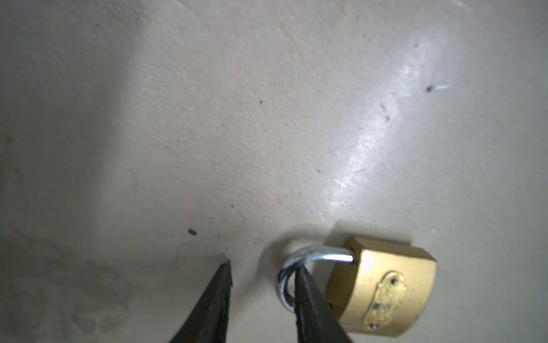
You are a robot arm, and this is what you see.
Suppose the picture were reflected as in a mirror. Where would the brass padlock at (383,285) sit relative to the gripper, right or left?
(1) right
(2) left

(2) left

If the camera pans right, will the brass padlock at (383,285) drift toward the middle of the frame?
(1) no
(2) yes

(2) yes

